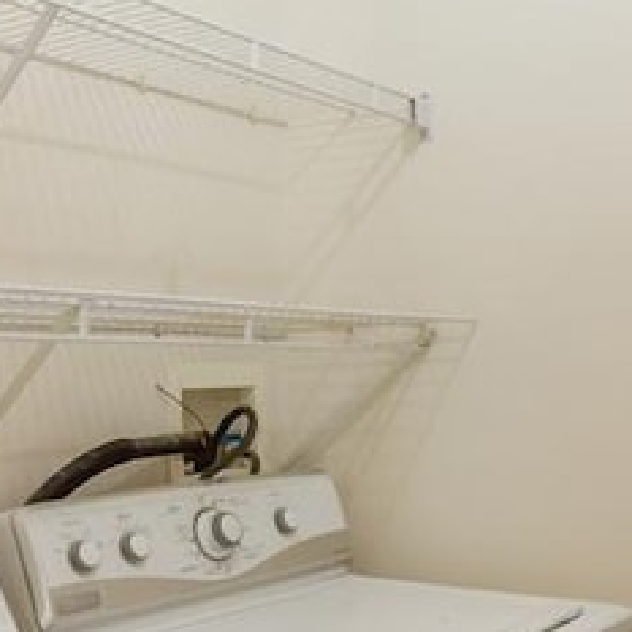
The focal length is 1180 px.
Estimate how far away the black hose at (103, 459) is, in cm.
200.6
